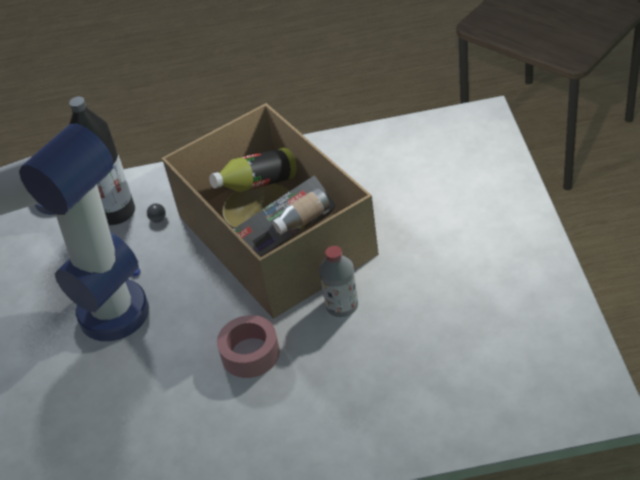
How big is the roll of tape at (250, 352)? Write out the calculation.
Physical size ≈ 12.2 cm
Edges: (241, 316), (256, 376)
Size in pixels = √((256 - 241)² + (376 - 316)²) = 62 px
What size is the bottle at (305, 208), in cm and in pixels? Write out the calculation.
Physical size ≈ 11.6 cm
Edges: (275, 228), (325, 197)
Size in pixels = √((325 - 275)² + (228 - 197)²) = 59 px
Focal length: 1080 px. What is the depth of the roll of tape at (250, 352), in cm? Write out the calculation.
Depth = focal length · physical size / size in pixels = 1080 · 12.2 / 62 = 212.5 cm
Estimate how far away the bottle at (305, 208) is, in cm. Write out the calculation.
Depth = focal length · physical size / size in pixels = 1080 · 11.6 / 59 = 212.3 cm
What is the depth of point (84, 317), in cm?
212.8
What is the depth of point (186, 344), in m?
2.095
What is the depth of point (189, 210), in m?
2.247
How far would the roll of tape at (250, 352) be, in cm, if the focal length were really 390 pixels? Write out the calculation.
Depth = focal length · physical size / size in pixels = 390 · 12.2 / 62 = 76.7 cm
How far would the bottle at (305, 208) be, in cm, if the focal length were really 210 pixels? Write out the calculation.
Depth = focal length · physical size / size in pixels = 210 · 11.6 / 59 = 41.3 cm
